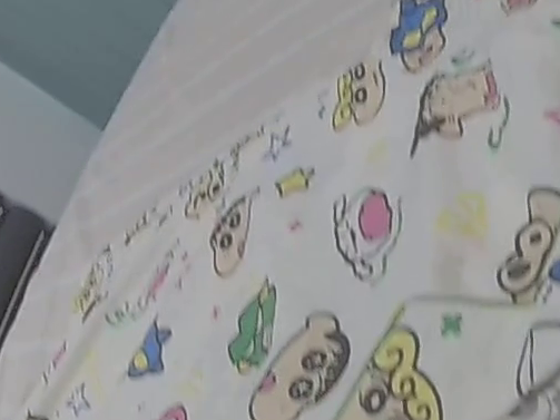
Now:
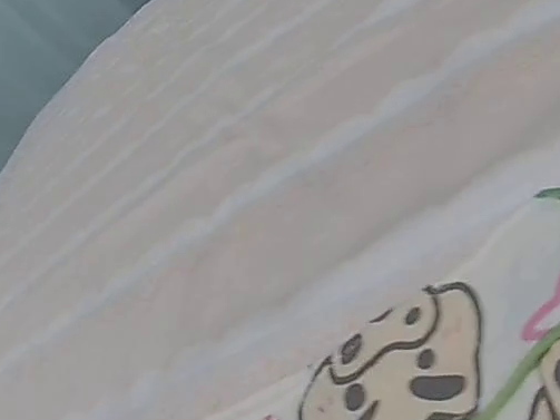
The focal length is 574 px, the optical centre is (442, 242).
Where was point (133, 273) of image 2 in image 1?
out of view
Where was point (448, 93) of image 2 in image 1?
out of view
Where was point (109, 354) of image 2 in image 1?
out of view
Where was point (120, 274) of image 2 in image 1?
out of view
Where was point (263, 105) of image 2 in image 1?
out of view
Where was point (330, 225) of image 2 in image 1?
out of view
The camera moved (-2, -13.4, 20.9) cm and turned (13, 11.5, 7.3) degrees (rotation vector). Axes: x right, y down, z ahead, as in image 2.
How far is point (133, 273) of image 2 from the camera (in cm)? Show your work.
In image 1: out of view, so can't triangulate
Estimated depth ≈ 24.6 cm
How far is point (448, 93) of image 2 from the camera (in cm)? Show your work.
In image 1: out of view, so can't triangulate
Estimated depth ≈ 18.1 cm
